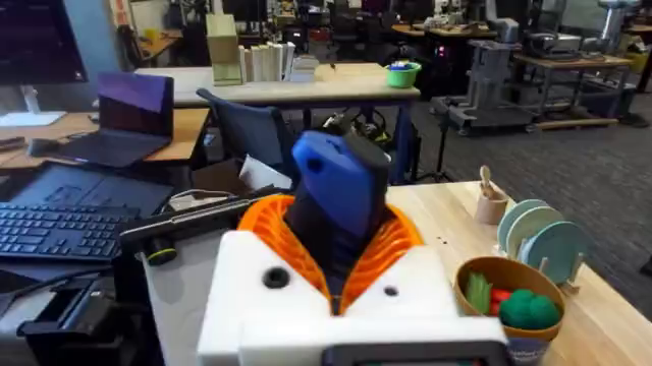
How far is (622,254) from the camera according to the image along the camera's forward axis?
2141 mm

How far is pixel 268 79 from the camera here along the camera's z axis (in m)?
2.44

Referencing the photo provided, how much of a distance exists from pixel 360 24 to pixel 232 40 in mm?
3551

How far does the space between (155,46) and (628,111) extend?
5445 mm

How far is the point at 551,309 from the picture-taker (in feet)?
1.52

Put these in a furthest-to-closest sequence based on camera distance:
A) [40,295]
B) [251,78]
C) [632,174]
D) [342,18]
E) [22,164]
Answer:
1. [342,18]
2. [632,174]
3. [251,78]
4. [22,164]
5. [40,295]

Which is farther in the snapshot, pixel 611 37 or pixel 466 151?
pixel 611 37

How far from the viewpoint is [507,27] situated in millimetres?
4030

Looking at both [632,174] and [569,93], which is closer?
[632,174]

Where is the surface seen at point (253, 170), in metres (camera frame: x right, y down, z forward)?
(-0.239, -0.022, 1.153)

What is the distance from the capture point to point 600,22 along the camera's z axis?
477.4cm

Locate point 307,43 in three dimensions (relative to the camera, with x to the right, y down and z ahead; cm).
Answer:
(-32.7, -189.7, 525.1)

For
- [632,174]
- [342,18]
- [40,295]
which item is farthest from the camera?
[342,18]

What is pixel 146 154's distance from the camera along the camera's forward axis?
133.9cm

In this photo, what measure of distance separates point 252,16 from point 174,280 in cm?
557.7

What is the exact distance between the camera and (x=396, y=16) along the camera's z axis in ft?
17.68

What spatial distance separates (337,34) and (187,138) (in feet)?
14.69

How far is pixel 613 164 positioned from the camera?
3.29 meters

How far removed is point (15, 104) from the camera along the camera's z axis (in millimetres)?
1755

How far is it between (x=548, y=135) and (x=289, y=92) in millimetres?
3045

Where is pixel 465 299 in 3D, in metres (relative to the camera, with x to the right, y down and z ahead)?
(0.189, 0.172, 0.524)

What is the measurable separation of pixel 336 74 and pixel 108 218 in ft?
7.07

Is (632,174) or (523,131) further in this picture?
(523,131)
